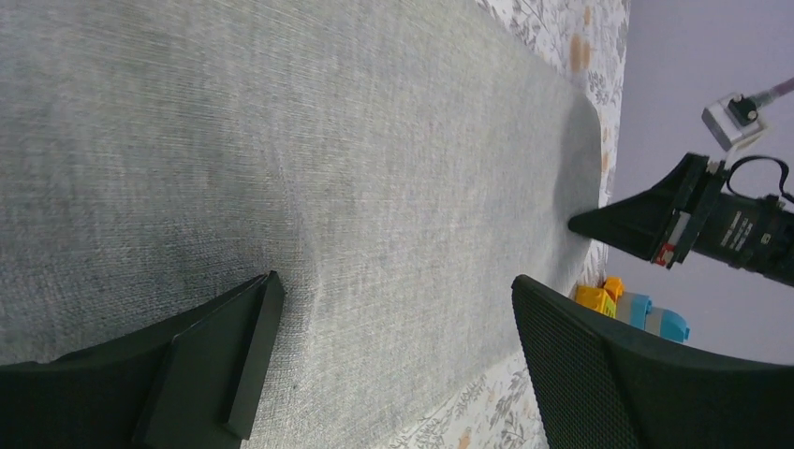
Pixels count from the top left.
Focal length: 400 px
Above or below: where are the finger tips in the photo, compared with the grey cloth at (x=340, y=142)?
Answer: Below.
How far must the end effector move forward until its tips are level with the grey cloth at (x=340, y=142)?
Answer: ~5.7 cm.
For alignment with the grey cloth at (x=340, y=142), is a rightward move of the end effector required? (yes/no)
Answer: No.
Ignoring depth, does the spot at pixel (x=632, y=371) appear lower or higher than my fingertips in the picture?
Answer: Lower.
